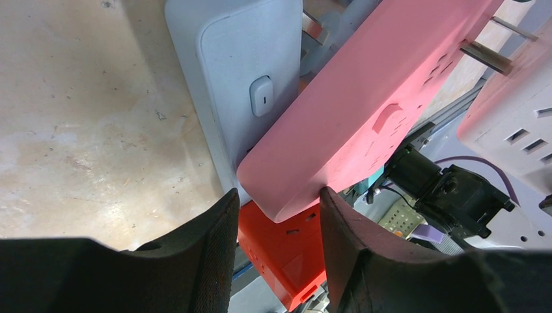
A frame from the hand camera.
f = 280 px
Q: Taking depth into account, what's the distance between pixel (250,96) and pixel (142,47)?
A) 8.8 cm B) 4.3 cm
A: B
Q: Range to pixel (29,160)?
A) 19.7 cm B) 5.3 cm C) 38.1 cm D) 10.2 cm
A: D
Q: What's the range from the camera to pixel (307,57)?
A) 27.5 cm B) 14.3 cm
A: B
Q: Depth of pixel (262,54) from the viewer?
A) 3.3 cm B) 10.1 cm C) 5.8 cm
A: B
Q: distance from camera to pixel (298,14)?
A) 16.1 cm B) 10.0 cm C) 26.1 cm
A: B
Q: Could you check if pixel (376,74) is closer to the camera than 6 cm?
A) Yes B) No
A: B
